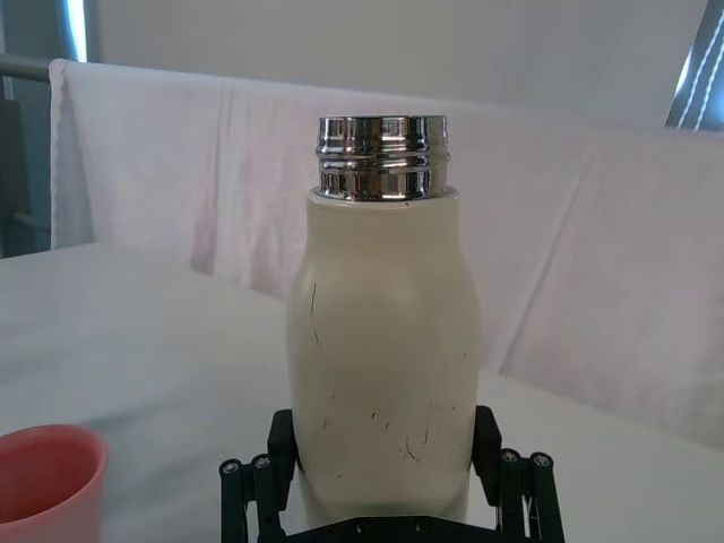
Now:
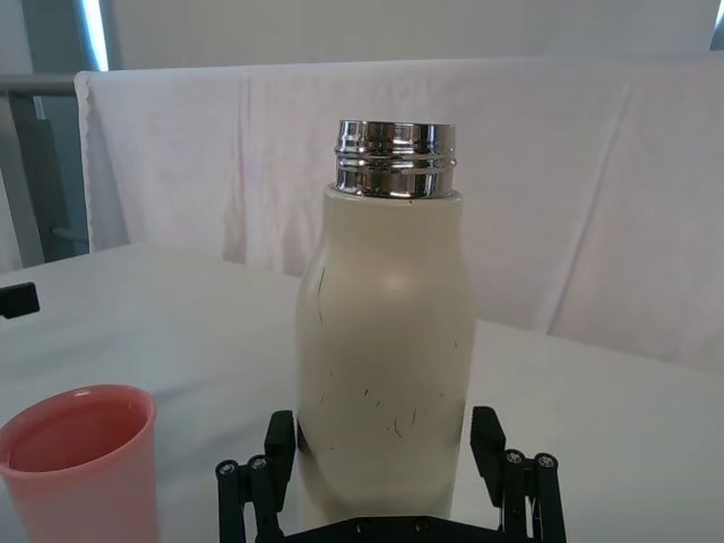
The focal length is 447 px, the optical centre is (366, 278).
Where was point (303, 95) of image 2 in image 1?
[284, 114]
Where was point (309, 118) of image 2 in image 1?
[288, 137]
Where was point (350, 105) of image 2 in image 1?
hidden
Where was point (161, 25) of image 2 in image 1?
[145, 18]
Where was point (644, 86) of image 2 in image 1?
[605, 150]
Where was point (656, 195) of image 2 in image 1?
[609, 252]
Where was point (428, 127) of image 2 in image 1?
moved
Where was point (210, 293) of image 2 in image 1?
[174, 305]
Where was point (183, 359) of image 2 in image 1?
[141, 378]
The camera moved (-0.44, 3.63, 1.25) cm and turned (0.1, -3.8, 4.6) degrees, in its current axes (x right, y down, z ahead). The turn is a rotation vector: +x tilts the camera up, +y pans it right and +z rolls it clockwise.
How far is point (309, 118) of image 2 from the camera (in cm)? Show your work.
Same point in image 1: (288, 137)
Lens distortion: small
Corrected for the turn = (288, 137) rotated by (-0.1, 3.8, -4.6) degrees = (307, 145)
Shift in y = 145 - 118 = 27 px
Pixels from centre = 145 - 278 = -133 px
Depth = (focal length * move down - pixels from centre * move ahead) / shift = (447 * 3.63 - (-133) * 1.25) / 27 = (1622.61 - (-166.25)) / 27 = 1788.86 / 27 = 66.3 cm
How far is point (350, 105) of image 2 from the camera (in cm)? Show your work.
Same point in image 1: hidden, so can't triangulate
Depth by eye: about 62.2 cm
